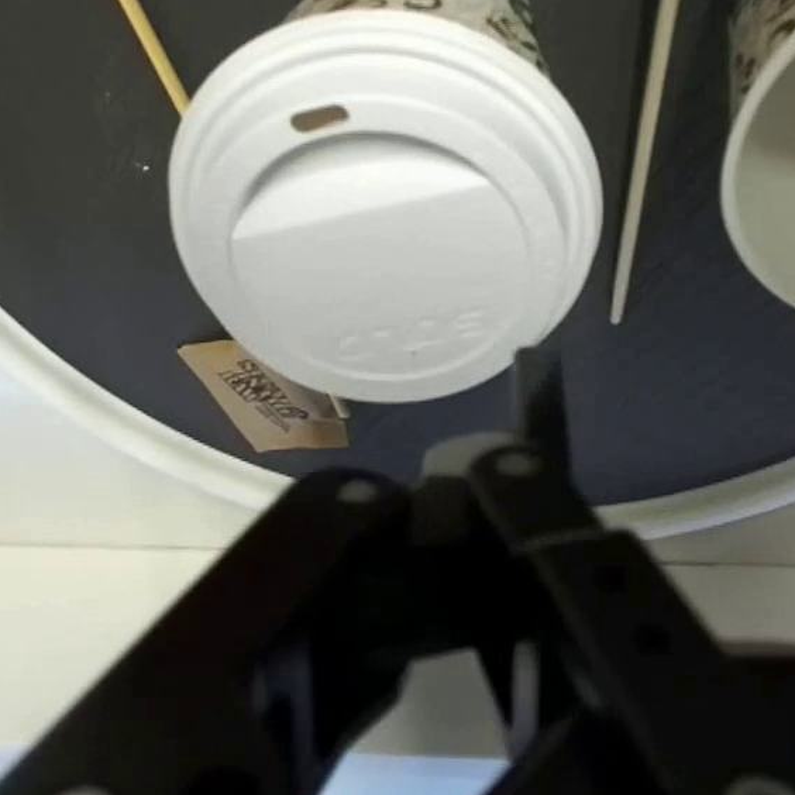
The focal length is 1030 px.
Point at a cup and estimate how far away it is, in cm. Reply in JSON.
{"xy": [384, 174], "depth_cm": 20.3}
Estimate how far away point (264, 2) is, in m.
0.309
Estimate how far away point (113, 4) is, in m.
0.311
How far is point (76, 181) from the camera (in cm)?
35.4
